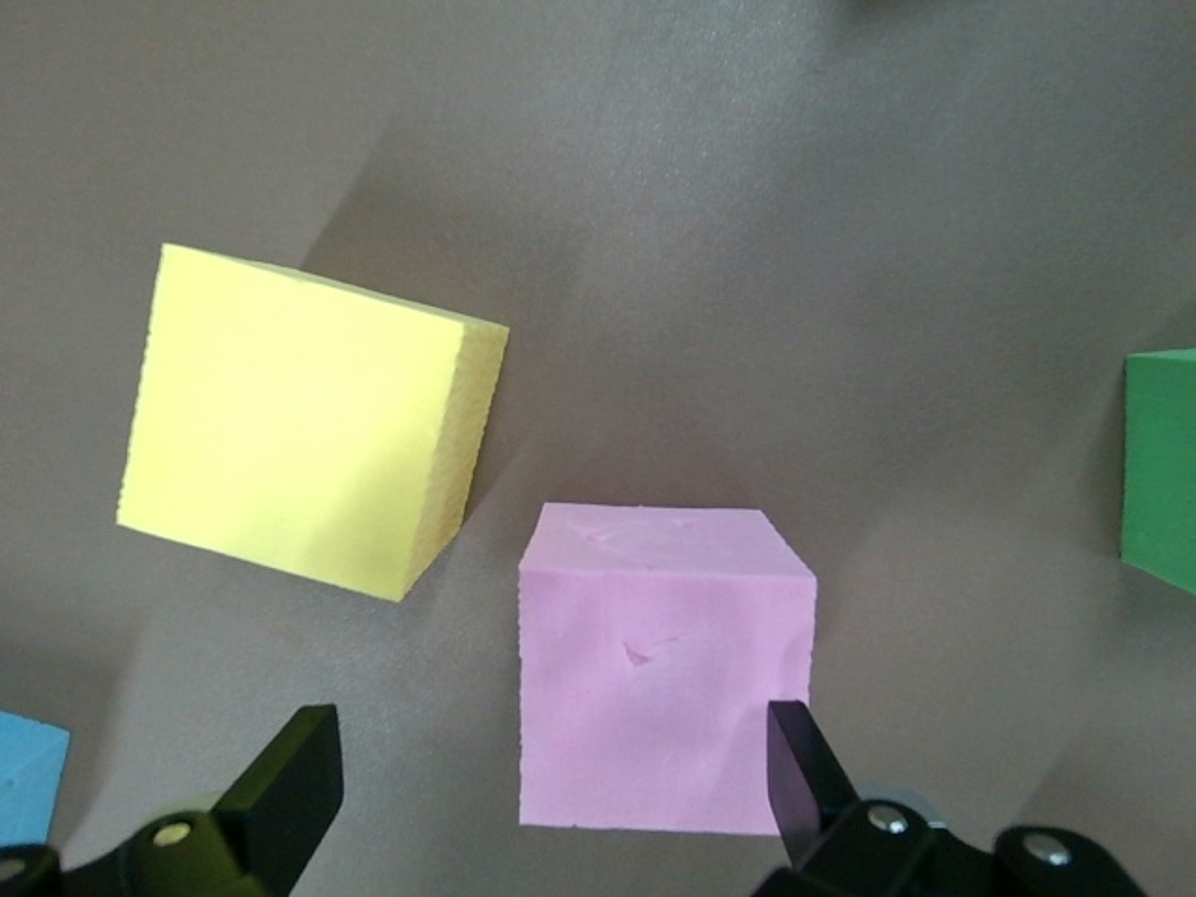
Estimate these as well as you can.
> What gripper opening do I need for the pink block at (666,617), in cm? Roughly is fine. Number only.
6
> Please tell me whether the pink block at (666,617) or the green block at (1161,378) is farther from the camera.
green block
